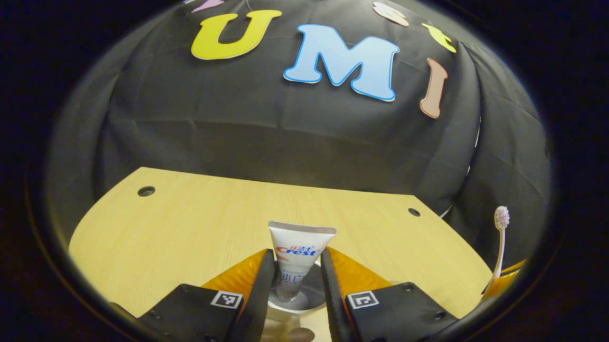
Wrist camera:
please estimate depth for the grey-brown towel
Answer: Not visible.
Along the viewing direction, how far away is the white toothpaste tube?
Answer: 10.6cm.
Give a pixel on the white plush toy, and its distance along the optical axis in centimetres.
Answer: No white plush toy in view.
